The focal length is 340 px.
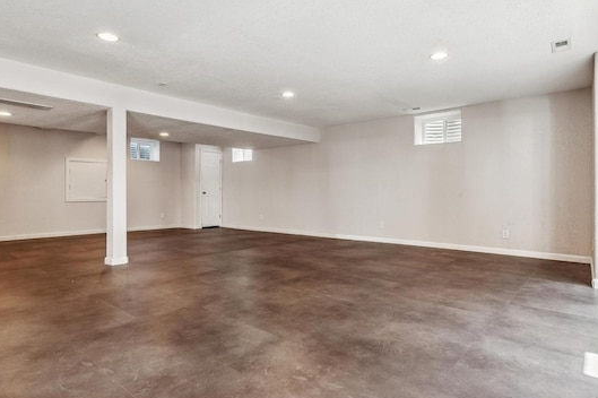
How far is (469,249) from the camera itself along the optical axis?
6423mm

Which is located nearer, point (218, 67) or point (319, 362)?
point (319, 362)

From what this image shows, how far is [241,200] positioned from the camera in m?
10.3

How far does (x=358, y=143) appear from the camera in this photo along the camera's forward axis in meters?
7.91

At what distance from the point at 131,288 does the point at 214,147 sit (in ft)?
24.3

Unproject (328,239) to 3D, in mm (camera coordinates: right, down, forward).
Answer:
(683, 938, 8140)

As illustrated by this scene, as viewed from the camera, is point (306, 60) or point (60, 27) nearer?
point (60, 27)

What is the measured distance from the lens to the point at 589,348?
2485 millimetres

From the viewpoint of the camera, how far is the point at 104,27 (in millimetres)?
3165

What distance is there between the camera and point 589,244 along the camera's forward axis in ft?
17.6

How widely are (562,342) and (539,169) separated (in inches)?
159

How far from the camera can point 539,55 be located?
13.3ft

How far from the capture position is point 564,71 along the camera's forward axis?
4579 millimetres

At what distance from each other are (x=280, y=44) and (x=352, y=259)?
346 centimetres

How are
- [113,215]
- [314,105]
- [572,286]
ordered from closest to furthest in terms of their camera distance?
[572,286] → [113,215] → [314,105]

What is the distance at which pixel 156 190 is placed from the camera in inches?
396

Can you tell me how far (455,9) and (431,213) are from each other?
4.51 m

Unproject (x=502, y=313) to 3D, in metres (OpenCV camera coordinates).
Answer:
(1.82, 1.02, 3.17)

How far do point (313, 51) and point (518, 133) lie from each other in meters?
4.14

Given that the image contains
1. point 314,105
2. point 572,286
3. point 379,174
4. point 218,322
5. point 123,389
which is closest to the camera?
point 123,389

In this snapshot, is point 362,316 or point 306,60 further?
point 306,60

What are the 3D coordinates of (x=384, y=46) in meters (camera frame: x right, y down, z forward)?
(0.92, -1.64, 3.72)

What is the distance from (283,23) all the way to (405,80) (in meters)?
2.37
